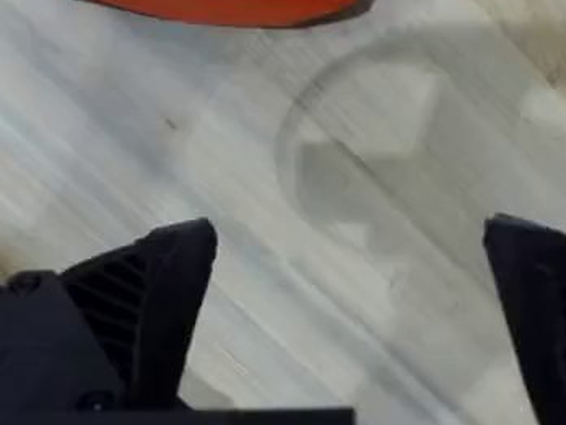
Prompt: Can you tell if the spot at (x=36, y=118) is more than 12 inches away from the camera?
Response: Yes.

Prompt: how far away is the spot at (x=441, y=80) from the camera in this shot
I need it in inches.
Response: Around 15.8 inches.

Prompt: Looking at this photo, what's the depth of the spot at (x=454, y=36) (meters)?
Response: Around 0.390 meters.

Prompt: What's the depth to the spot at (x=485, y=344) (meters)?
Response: Around 0.454 meters.

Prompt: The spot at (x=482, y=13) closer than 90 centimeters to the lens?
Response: Yes.

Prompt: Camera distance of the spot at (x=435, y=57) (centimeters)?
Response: Around 39.6 centimeters.

